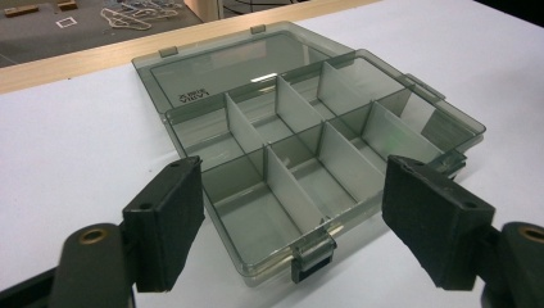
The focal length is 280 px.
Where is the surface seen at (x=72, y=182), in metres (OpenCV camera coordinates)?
(-0.149, 0.021, 0.207)

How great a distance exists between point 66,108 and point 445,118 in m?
0.333

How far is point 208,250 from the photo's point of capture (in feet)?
0.579

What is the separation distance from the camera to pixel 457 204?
6.5 centimetres

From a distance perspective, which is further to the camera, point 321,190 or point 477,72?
point 477,72

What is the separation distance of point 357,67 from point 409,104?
66 mm

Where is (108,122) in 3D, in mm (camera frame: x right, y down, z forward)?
(-147, -29, 250)

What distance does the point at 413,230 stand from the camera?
3.15 inches

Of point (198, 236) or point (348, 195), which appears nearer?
point (198, 236)

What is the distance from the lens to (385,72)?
0.251 metres

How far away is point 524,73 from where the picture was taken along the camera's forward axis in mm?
331

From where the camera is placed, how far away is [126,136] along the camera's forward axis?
9.44 inches

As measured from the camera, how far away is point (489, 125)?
10.48 inches

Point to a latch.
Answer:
[312,254]

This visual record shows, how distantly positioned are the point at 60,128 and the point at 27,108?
0.050 m

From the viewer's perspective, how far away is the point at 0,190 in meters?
0.201

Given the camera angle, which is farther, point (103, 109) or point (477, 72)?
point (477, 72)

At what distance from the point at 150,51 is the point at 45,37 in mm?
1790
